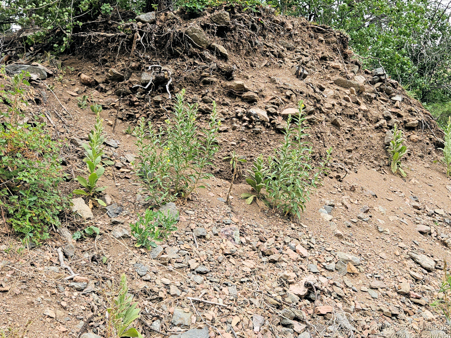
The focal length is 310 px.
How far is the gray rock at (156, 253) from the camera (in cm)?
297.3
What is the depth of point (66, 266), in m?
2.63
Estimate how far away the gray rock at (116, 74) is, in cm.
545.3
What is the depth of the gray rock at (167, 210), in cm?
351.8
